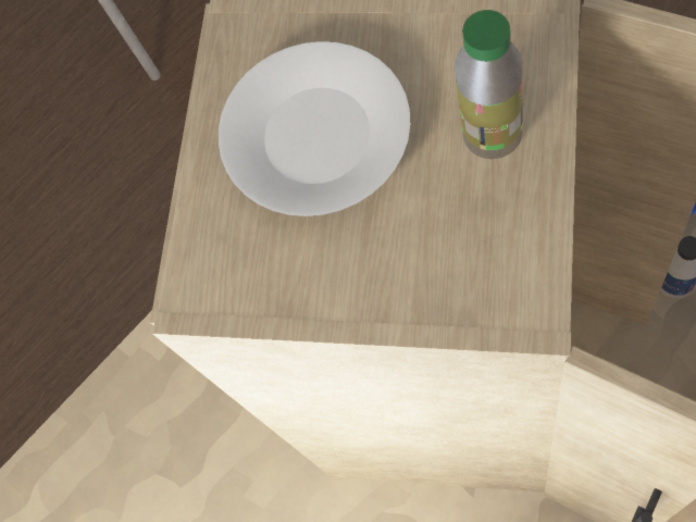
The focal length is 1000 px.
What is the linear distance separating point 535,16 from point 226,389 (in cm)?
42.0

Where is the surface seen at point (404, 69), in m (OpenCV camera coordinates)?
(0.044, -0.151, 0.783)

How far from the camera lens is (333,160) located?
2.496 feet

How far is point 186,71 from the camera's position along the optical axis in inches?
103.10

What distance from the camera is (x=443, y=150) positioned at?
2.471ft

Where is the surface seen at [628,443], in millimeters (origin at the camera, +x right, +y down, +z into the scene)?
(229, 149, 808)

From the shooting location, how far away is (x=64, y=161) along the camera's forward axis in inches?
101.68

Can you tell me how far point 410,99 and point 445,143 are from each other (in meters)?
0.047

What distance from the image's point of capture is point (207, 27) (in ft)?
2.712

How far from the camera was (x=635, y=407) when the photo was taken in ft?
2.278

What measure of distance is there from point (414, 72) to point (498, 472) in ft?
2.024

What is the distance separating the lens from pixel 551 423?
2.981ft

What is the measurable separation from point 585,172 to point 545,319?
389mm

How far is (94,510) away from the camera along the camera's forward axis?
1452 mm

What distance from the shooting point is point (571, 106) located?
0.749 m

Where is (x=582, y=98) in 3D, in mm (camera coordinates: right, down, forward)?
(215, -149, 907)
